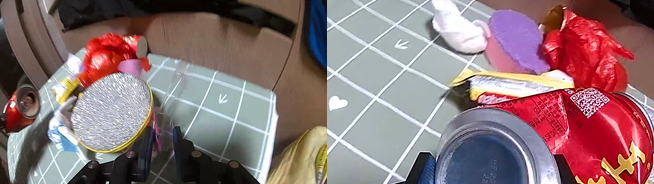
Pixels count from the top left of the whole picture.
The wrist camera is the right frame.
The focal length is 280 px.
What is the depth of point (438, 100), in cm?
24.0
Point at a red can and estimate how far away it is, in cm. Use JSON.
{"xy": [535, 170], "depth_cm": 9.0}
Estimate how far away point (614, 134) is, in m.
0.119
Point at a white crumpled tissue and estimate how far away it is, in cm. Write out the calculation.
Location: (455, 27)
Edges: (431, 0), (481, 51)
Apparent size = sqrt((481 - 431)^2 + (51 - 0)^2) = 71 px
Physical size: about 7.6 cm
Distance from the camera = focal length * physical size / apparent size = 280 * 7.6 / 71 = 30.0 cm
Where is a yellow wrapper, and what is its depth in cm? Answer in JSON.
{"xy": [503, 85], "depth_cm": 21.7}
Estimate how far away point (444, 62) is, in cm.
27.6
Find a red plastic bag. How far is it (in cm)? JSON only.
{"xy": [589, 52], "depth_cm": 25.7}
